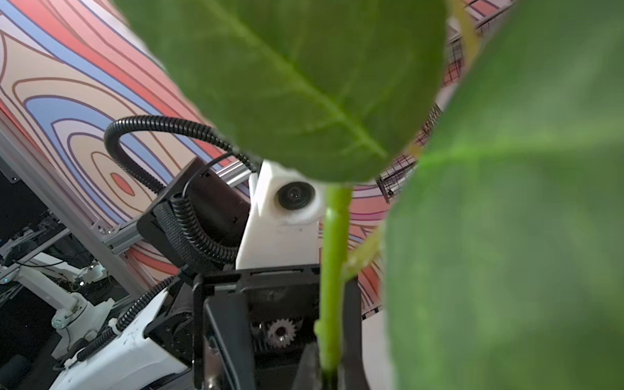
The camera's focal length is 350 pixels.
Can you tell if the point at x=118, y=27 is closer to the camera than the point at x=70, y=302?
yes
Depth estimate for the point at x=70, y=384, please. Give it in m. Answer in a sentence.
In camera coordinates, the point at x=70, y=384 has a depth of 0.378 metres.
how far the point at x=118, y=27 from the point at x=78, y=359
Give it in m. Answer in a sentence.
The segment joining the point at x=118, y=27 and the point at x=78, y=359 has a length of 0.424 metres.
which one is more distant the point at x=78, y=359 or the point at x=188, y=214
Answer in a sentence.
Out of the point at x=78, y=359 and the point at x=188, y=214, the one further from the camera is the point at x=78, y=359.
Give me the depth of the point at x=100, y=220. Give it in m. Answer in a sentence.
The camera depth at the point at x=100, y=220 is 0.652 metres.
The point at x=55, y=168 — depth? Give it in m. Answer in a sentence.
The distance from the camera to the point at x=55, y=168 comes out to 0.605 metres.
